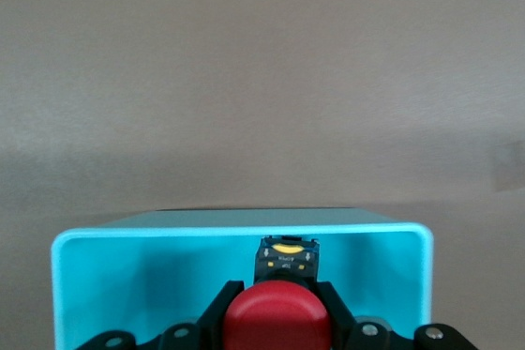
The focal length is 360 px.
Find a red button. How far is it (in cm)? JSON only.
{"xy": [277, 338], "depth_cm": 11.9}
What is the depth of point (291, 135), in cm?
20.3
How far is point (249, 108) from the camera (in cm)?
20.0
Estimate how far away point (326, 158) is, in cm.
20.6
